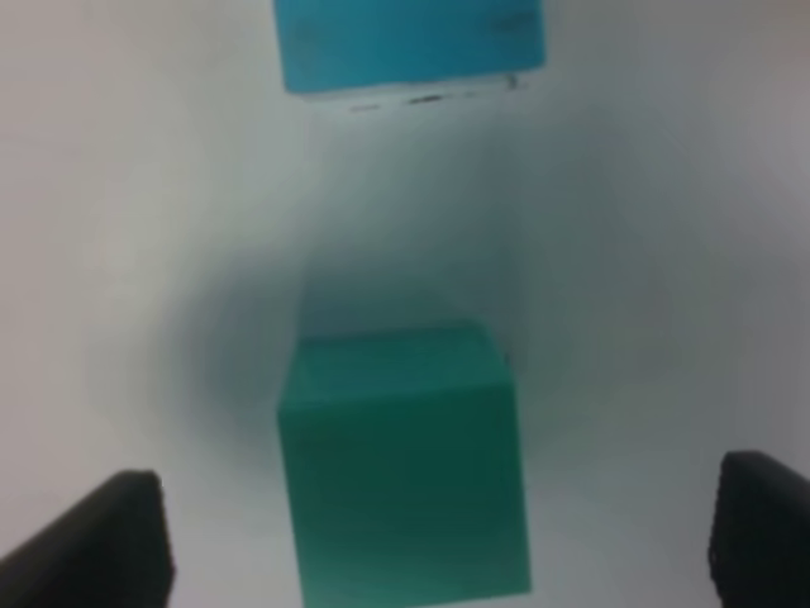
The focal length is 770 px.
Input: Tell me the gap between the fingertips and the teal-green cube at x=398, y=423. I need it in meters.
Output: 0.012 meters
